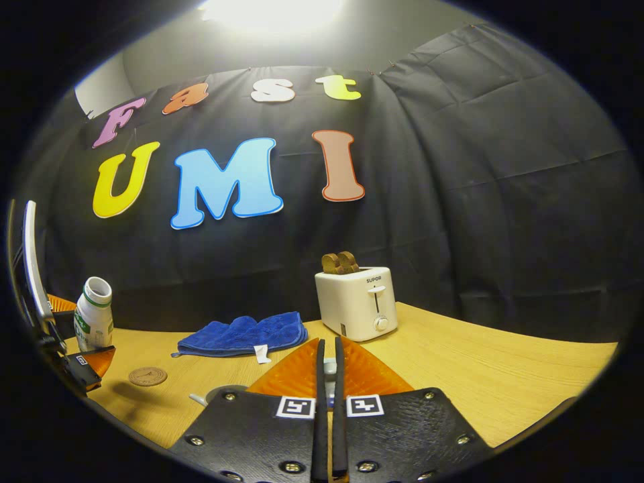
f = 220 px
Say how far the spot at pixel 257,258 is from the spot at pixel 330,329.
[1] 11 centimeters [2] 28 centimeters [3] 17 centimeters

[2]

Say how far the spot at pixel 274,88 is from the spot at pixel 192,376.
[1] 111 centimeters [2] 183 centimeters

[1]

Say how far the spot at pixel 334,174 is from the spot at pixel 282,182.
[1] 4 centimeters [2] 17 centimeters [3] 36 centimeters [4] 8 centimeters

[2]

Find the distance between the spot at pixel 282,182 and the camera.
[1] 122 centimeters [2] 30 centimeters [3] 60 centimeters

[3]

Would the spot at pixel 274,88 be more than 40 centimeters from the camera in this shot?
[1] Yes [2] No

[1]

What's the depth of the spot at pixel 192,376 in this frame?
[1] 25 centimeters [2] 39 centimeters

[1]

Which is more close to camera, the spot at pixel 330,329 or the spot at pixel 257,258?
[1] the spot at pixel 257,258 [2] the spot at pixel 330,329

[2]

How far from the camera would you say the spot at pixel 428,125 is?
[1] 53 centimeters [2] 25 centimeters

[1]

